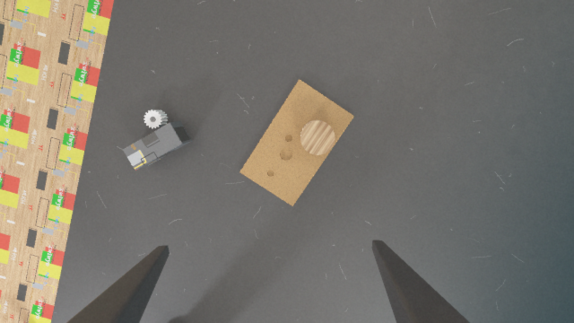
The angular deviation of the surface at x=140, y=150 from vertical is 90°.
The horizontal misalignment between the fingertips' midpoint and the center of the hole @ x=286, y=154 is 1.1 cm.
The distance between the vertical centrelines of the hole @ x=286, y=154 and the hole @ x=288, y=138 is 2.4 cm.
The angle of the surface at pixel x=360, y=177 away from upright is 90°.
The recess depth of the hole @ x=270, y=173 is 0.4 cm.
